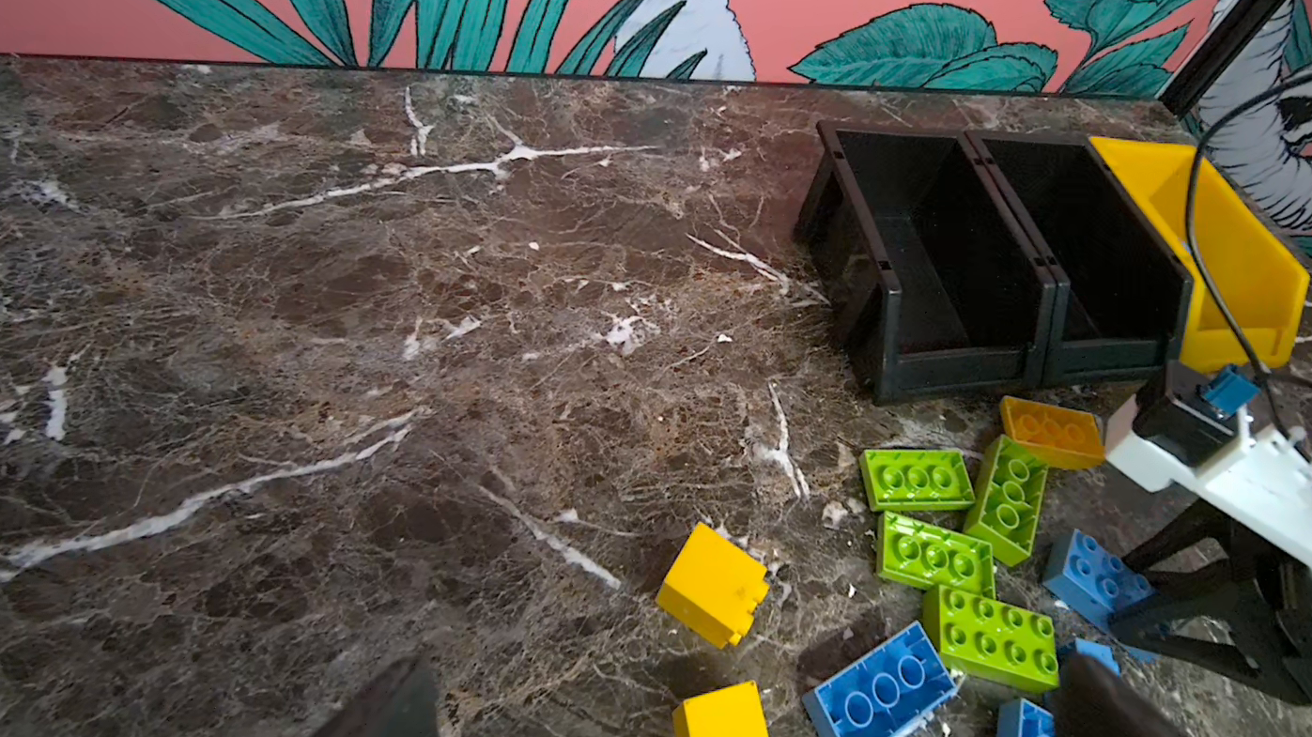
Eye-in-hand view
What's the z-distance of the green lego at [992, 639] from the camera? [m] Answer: Its depth is about 0.316 metres.
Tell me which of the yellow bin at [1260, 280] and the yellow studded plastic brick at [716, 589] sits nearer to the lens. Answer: Should be the yellow studded plastic brick.
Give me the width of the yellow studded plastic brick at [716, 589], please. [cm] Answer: Somewhere near 4.2 centimetres.
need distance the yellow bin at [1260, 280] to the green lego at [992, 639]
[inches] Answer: About 14.9 inches apart.
